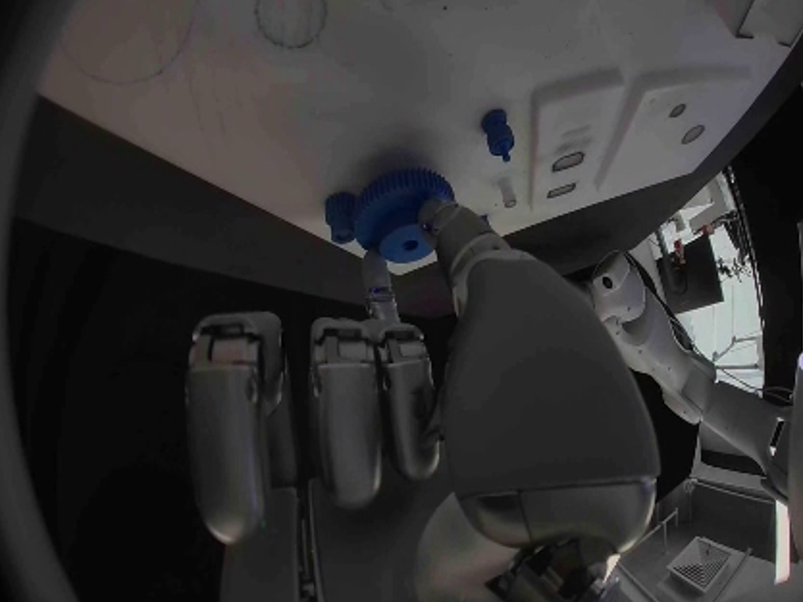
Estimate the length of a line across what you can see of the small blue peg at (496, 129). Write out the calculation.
True size ≈ 2.3 cm
Opposite edges: (490, 110), (506, 159)
Size in pixels = sqrt((506 - 490)^2 + (159 - 110)^2) = 52 px
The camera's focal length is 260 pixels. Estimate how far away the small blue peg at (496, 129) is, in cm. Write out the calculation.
Distance from the camera = focal length * true size / size in pixels = 260 * 2.3 / 52 = 11.5 cm
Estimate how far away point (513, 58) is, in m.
0.091
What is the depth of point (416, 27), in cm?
7.3
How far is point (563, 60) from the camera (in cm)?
9.3
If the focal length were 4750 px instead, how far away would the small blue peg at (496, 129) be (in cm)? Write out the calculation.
Distance from the camera = focal length * true size / size in pixels = 4750 * 2.3 / 52 = 210.1 cm
